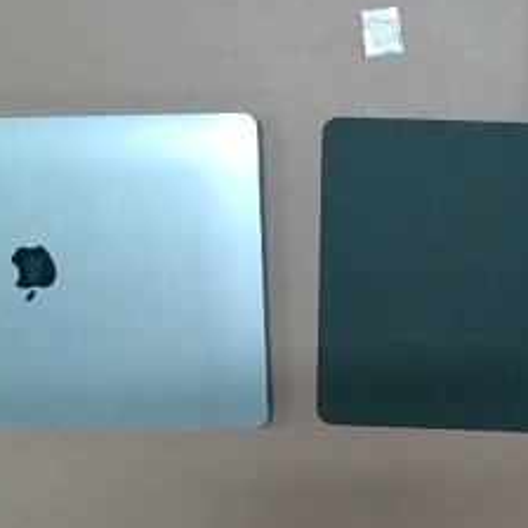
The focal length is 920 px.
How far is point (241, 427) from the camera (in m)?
0.63
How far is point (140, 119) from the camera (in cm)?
59.2
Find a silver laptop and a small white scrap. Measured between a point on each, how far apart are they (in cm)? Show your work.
Silver laptop: at (29, 272), depth ≈ 61.1 cm
Small white scrap: at (380, 20), depth ≈ 58.9 cm
Difference across the image ≈ 28.6 cm
Depth difference = 61.1 - 58.9 = 2.2 cm
Straight-line distance = sqrt(difference across the image^2 + depth difference^2) = sqrt(28.6^2 + 2.2^2) = 28.7 cm
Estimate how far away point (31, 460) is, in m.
0.64
